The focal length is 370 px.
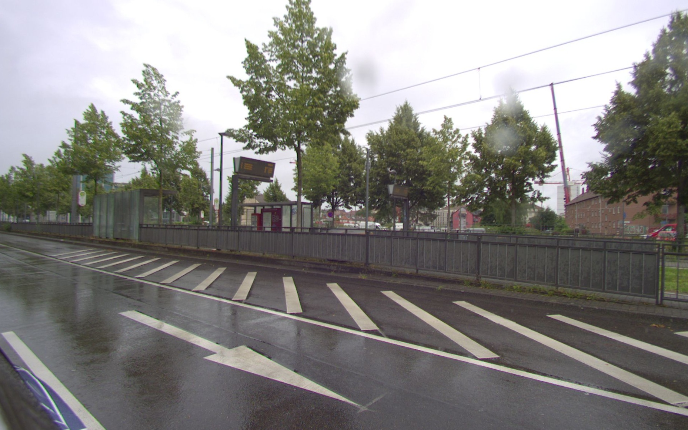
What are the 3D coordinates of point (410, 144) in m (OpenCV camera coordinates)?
(6.03, -6.19, 33.53)

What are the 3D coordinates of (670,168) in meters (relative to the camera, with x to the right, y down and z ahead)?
(20.95, -2.89, 23.76)

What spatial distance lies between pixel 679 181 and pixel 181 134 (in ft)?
96.1

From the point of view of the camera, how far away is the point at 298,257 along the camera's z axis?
11.0 meters

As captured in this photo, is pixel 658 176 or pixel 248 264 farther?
pixel 658 176

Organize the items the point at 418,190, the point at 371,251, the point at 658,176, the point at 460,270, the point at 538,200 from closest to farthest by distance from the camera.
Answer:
the point at 460,270
the point at 371,251
the point at 658,176
the point at 538,200
the point at 418,190

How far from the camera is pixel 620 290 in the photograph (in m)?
6.08

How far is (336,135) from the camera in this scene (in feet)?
37.0

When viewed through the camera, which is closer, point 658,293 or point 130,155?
point 658,293

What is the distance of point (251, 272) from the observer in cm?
1103

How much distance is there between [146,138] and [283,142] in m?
8.55

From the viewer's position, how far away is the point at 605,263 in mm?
6196

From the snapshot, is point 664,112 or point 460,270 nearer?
point 460,270

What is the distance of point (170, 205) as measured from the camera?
68.2 m

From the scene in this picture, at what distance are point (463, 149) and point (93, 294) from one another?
18.2m

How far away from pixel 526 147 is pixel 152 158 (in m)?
25.2

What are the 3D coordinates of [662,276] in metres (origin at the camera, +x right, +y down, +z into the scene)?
(4.91, 0.93, 5.72)

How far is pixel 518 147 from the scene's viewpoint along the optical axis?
28.7m

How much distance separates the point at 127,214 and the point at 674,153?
30920mm

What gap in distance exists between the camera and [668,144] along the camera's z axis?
816 inches

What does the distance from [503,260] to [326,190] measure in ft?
65.0

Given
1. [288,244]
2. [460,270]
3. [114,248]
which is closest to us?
[460,270]

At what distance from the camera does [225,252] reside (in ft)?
44.6
